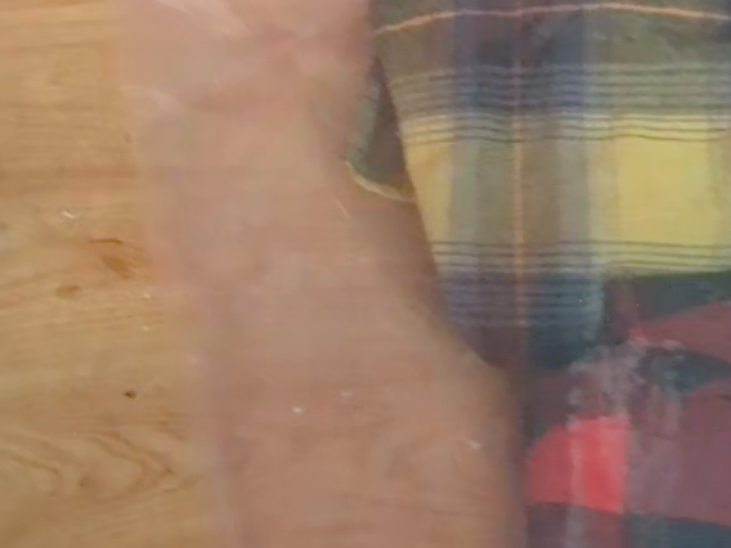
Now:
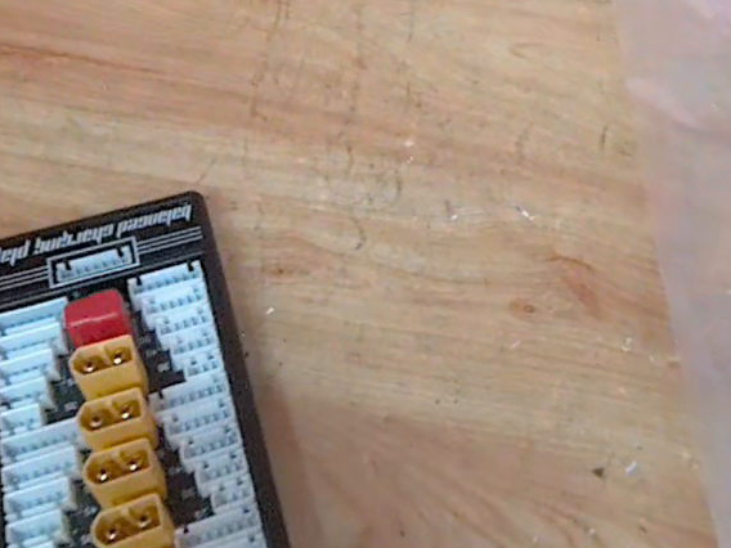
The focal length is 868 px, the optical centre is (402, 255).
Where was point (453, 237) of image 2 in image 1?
[9, 249]
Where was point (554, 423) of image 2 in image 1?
[94, 369]
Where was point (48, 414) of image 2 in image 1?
out of view
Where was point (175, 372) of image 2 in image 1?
out of view
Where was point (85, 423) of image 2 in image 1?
out of view
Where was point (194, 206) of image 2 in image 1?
out of view
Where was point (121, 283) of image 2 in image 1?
out of view
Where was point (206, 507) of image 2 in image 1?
out of view
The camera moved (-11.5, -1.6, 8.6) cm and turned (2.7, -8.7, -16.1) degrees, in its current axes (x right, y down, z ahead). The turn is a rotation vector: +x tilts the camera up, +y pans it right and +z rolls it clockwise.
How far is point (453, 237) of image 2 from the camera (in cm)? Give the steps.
Match in image 1: (9, 249)
Lens distortion: small
Corrected for the turn = (9, 249) rotated by (-2.7, 8.7, 16.1) degrees = (168, 204)
Disparity in x = 168 - 453 = -285 px
Pixels from centre = 168 - 402 = -234 px
Depth = (focal length × move right - pixels from centre × move ahead) / disparity = (868 × (-11.5) - (-234) × 8.6) / (-285) = (-9982 - (-2012.4)) / (-285) = -7969.6 / (-285) = 28.0 cm
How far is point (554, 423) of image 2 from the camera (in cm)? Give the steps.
Match in image 1: (94, 369)
Lens distortion: small, but non-square pixels can throw off triangulation
Depth by eye ≈ 24.1 cm
